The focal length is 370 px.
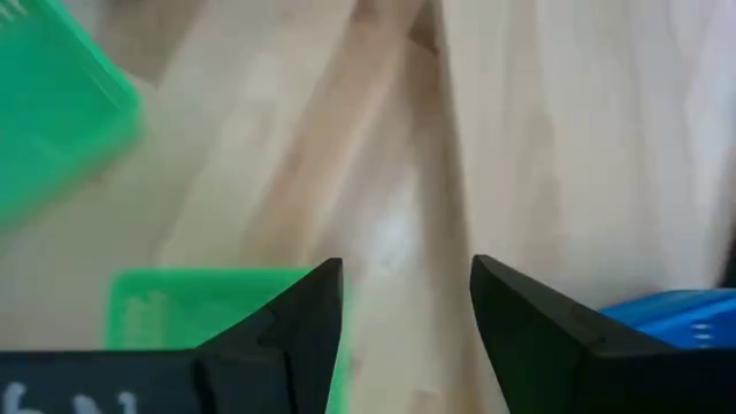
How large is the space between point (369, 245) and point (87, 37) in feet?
0.70

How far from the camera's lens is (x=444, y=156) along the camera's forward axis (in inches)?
11.33

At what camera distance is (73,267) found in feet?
0.71

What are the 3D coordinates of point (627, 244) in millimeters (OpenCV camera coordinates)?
(191, 27, 275)

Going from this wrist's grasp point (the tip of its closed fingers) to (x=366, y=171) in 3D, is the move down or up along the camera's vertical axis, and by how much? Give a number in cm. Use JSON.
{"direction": "up", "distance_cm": 4.5}

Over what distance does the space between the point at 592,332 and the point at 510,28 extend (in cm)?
25.5

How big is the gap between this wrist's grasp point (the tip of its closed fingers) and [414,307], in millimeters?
174

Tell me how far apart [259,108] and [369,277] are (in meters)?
0.14

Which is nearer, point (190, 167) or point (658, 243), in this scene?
point (190, 167)

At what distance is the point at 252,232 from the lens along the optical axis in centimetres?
24.5

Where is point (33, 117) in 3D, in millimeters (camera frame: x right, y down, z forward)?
(-198, -53, 216)

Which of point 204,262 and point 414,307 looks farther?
point 414,307

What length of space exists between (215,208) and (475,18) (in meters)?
0.22

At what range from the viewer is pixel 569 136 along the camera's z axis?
26.9 cm

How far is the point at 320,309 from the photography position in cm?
7.6

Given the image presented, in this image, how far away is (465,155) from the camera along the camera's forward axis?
0.24 m

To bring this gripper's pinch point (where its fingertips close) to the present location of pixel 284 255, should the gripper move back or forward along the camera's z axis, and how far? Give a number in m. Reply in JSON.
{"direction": "forward", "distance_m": 0.141}

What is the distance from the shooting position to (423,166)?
283 mm

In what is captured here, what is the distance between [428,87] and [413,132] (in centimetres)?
3.9

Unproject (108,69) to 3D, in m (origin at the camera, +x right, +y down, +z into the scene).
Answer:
(-0.158, -0.084, 0.221)

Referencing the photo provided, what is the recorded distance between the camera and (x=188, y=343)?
0.23 meters

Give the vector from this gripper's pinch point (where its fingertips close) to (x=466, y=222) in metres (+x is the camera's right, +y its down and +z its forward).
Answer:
(0.051, -0.009, 0.133)

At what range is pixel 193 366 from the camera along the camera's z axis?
0.03 meters

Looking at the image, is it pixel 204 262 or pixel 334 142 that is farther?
pixel 334 142

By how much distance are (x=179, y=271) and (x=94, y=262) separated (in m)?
0.05
